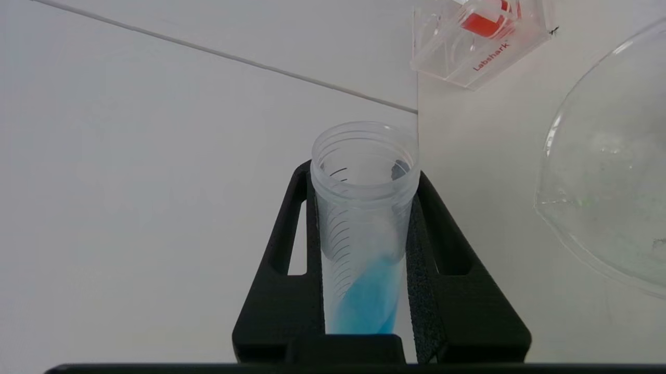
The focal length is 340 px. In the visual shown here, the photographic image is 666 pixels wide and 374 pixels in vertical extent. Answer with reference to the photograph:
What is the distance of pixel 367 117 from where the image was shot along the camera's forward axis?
39.1 centimetres

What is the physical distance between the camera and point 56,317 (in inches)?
9.73

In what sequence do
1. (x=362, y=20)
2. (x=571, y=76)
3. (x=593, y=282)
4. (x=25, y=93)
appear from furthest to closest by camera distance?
(x=362, y=20), (x=25, y=93), (x=571, y=76), (x=593, y=282)

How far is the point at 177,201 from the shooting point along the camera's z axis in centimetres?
29.5

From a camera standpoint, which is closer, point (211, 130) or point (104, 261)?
point (104, 261)

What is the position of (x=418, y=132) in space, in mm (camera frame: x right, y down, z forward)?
(111, -65, 417)

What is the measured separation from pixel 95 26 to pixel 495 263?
1.376ft

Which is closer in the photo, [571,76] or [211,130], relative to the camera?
[571,76]

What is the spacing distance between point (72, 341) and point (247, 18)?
1.099ft

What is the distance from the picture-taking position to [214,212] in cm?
30.5

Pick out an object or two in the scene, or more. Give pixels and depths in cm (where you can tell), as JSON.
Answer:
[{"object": "red tube", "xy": [484, 21], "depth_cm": 25.5}, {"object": "clear test tube", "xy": [364, 218]}]

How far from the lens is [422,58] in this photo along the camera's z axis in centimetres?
29.0

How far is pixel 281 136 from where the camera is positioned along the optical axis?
346 millimetres

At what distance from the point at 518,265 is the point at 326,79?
266 millimetres

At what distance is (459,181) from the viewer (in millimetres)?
350

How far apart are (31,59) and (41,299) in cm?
19.9

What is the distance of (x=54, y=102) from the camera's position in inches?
11.07

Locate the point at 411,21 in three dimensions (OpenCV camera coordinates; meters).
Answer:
(0.109, -0.219, 0.447)
